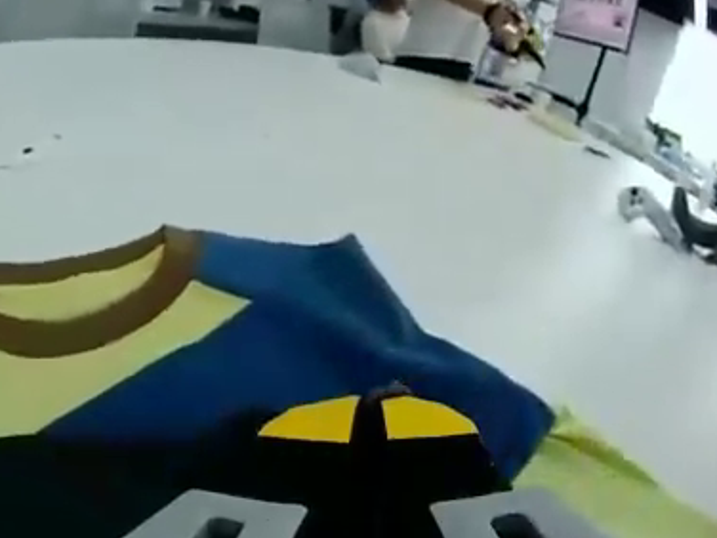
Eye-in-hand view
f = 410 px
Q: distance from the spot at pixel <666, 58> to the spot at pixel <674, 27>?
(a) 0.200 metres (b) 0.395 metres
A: b
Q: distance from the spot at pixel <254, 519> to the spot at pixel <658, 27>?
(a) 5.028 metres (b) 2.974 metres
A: a
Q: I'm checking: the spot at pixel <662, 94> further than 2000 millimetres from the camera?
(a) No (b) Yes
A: b
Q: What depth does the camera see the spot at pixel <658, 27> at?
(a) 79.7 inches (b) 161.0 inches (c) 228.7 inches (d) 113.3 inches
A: d
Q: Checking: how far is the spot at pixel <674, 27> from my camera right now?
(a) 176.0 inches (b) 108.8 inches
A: b
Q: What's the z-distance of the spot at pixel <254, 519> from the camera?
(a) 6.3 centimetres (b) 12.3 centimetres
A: a
